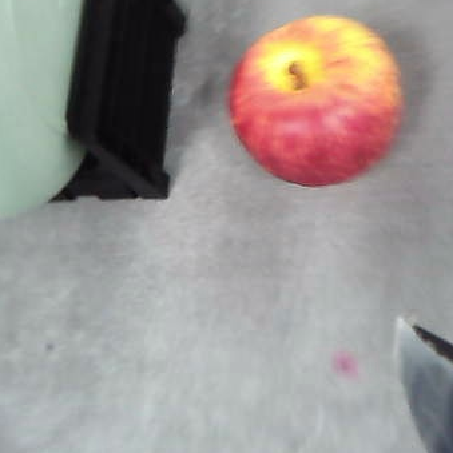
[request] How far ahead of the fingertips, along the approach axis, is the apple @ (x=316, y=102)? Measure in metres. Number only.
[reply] 0.134
